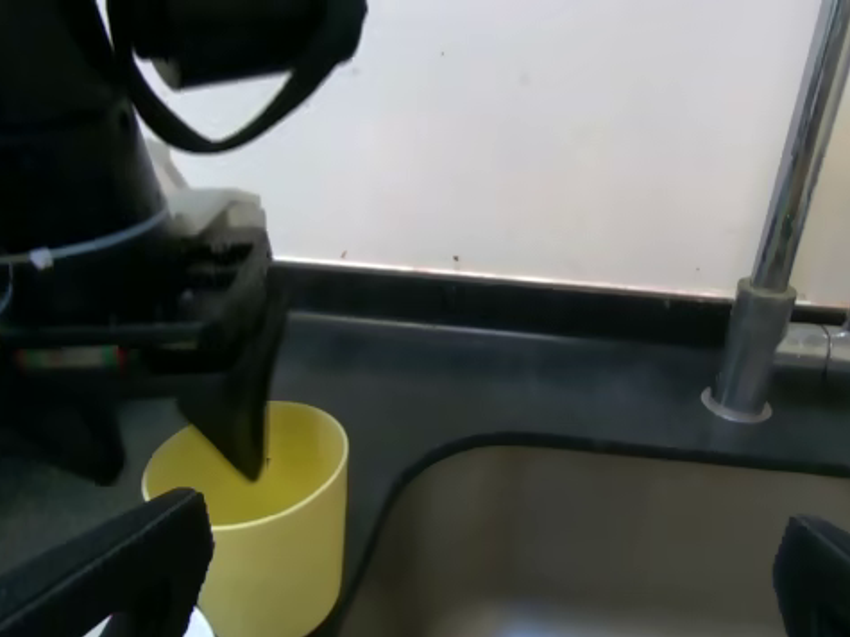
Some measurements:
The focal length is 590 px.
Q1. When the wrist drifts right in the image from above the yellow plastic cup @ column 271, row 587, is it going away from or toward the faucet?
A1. toward

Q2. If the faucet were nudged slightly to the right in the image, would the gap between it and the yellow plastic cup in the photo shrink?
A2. no

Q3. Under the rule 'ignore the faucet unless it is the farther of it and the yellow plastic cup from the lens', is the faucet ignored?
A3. no

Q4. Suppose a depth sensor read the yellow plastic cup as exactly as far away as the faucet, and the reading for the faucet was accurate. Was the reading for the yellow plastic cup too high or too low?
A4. too high

